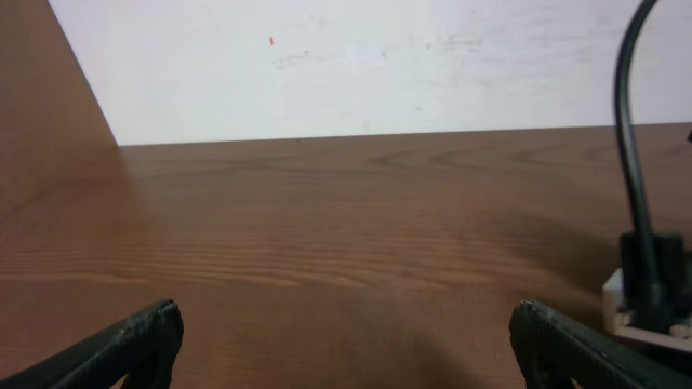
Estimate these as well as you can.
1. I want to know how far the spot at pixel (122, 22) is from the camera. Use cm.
About 55.6 cm.
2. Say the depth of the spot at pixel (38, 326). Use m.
Estimated at 0.313 m.
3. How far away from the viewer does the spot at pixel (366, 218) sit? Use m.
Looks like 0.407 m.
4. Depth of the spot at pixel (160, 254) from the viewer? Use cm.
The spot at pixel (160, 254) sits about 38.5 cm away.
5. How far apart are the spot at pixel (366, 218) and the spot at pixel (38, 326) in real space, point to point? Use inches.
Approximately 12.9 in.
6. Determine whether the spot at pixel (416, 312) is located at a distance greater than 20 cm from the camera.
yes
